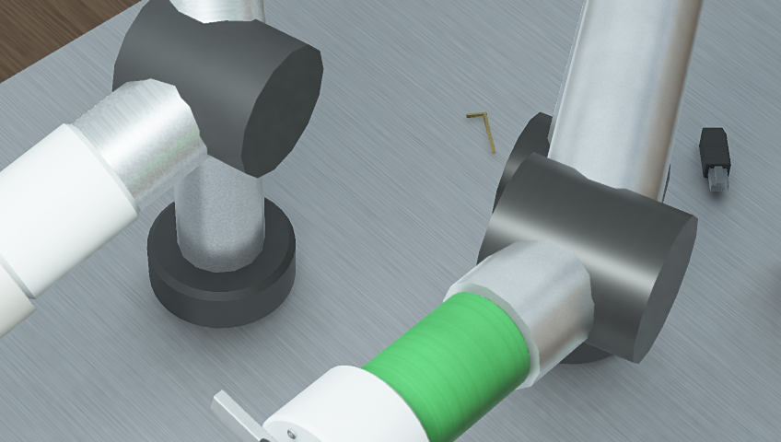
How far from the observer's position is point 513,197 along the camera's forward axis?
1048 mm

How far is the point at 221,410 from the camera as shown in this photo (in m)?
0.979

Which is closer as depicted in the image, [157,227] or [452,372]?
[452,372]

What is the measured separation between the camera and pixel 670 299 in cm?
108.2

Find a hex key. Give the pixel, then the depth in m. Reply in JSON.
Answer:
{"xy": [486, 127], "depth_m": 1.523}

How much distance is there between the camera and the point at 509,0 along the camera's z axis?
1.606m

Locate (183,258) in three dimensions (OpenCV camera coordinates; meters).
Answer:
(-0.128, 0.023, 1.399)

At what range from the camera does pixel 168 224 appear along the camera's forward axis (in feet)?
4.648

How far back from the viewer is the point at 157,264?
1.397m

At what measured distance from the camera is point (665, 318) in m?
1.091

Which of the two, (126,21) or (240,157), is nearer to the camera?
(240,157)

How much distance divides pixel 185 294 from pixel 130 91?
322 mm

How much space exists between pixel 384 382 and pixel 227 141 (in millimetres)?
169

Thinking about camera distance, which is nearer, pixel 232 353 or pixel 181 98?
pixel 181 98

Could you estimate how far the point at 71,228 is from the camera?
1.066m

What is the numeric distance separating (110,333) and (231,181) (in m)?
0.143

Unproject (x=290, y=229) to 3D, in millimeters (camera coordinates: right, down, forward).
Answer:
(-63, 5, 1419)

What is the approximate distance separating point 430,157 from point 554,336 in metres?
0.498
